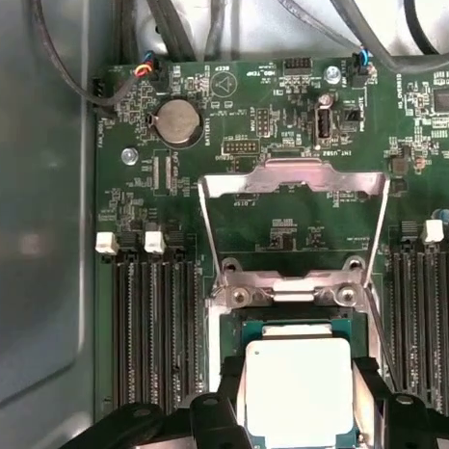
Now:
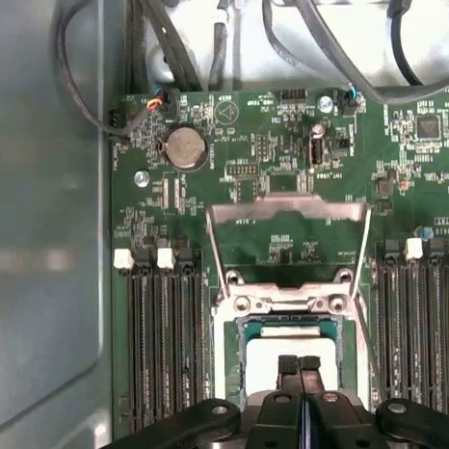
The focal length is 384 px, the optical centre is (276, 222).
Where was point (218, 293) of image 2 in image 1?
[213, 283]
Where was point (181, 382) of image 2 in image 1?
[171, 383]
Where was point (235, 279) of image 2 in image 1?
[232, 267]
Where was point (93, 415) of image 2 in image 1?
[70, 421]
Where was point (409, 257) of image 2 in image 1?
[428, 241]
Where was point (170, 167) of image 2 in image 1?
[160, 143]
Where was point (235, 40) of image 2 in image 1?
[234, 10]
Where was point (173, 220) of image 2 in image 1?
[164, 202]
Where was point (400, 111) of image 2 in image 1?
[415, 82]
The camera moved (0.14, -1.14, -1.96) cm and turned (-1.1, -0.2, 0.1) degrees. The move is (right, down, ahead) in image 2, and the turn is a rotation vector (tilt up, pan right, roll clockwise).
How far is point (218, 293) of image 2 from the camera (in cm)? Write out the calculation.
Same point in image 1: (213, 283)
Lens distortion: small
Corrected for the turn = (213, 283) rotated by (1.1, 0.2, -0.1) degrees = (215, 276)
Shift in y = 276 - 293 = -17 px
Pixels from centre = 276 - 222 = 54 px
Depth = (focal length × move down - pixels from centre × move ahead) / shift = (384 × (-1.14) - 54 × (-1.96)) / (-17) = (-437.76 - (-105.84)) / (-17) = -331.92 / (-17) = 19.5 cm
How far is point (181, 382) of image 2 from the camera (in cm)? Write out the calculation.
Same point in image 1: (171, 383)
Lens distortion: small
Corrected for the turn = (171, 383) rotated by (1.1, 0.2, -0.1) degrees = (174, 374)
Shift in y = 374 - 382 = -8 px, too small to triangulate
Estimated depth ≈ 18.9 cm
